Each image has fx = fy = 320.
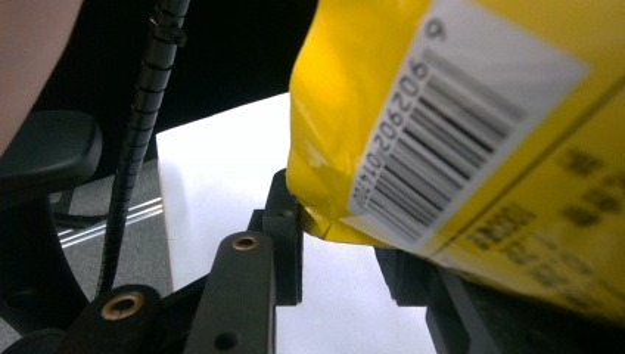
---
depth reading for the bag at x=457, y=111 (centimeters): 4.4
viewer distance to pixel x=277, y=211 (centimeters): 8.6
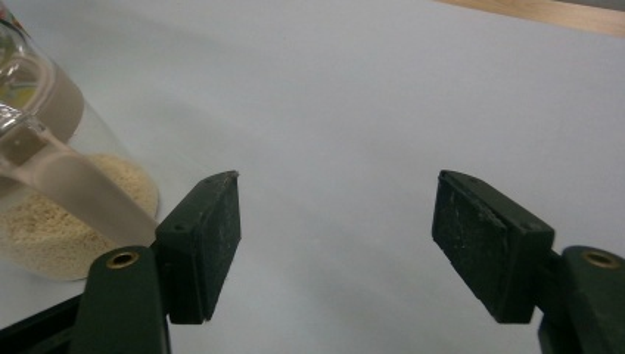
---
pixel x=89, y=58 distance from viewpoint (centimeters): 31.3
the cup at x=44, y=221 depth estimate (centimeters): 14.4
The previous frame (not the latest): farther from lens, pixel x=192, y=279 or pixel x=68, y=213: pixel x=68, y=213
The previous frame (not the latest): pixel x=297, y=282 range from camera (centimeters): 8.5
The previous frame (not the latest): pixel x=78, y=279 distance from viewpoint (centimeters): 101.9
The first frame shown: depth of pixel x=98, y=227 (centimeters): 114.9
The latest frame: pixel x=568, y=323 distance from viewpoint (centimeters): 6.0
